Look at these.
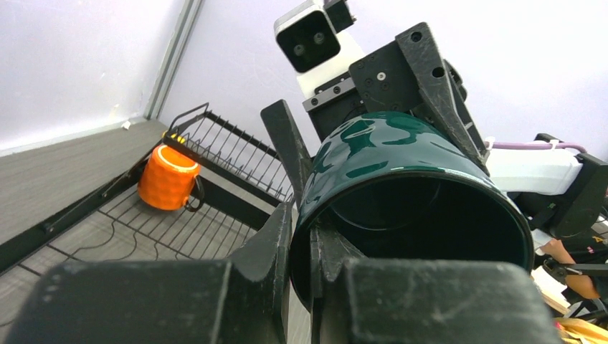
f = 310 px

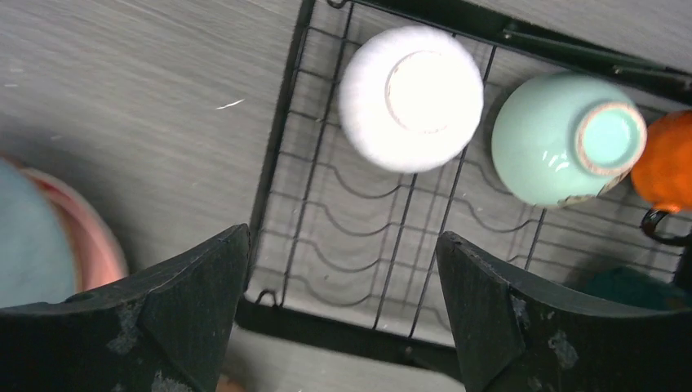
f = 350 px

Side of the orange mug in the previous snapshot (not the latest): left.
